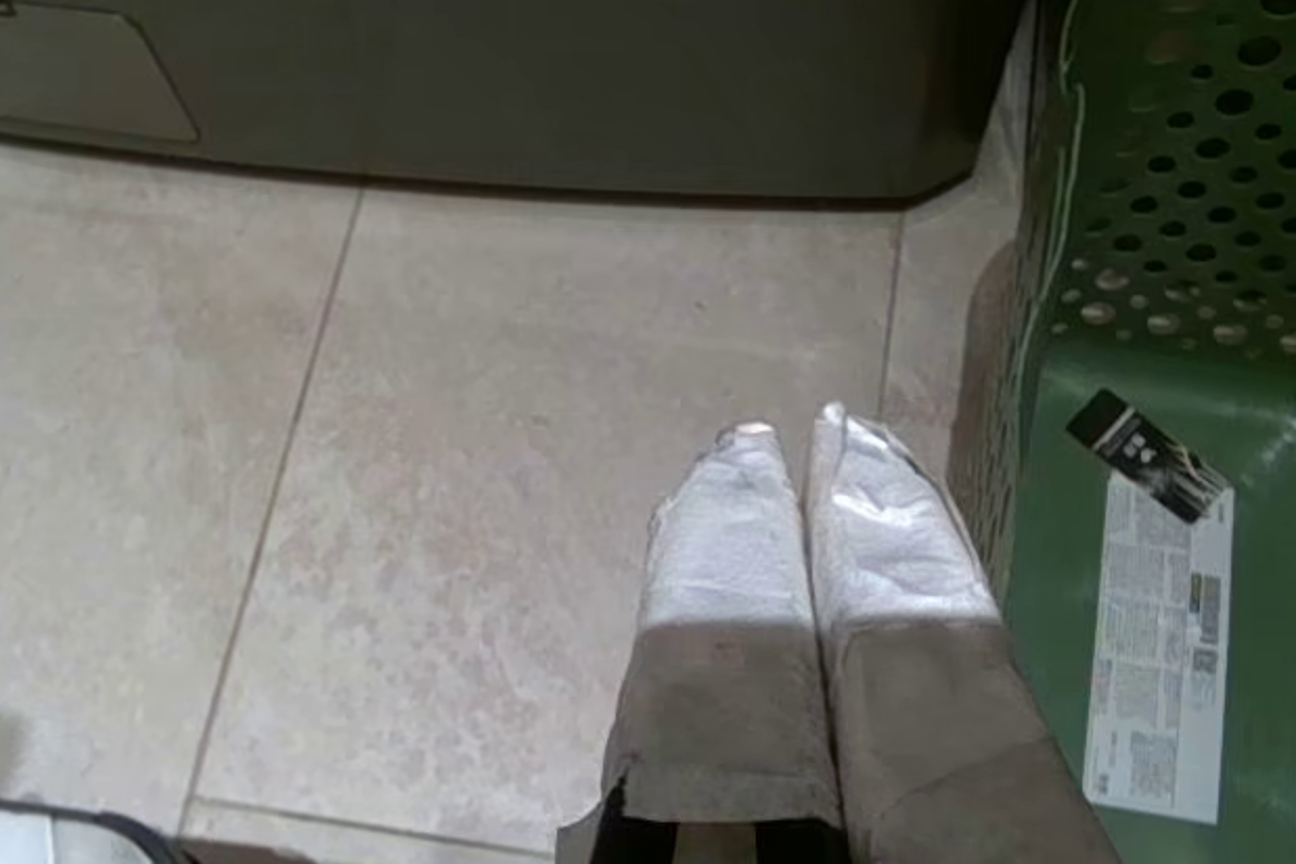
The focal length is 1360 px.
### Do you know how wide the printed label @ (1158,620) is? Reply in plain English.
Approximately 74 millimeters.

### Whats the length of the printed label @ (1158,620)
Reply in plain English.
It's about 172 millimeters long.

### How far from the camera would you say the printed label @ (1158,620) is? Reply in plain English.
The printed label @ (1158,620) sits about 743 millimeters away.

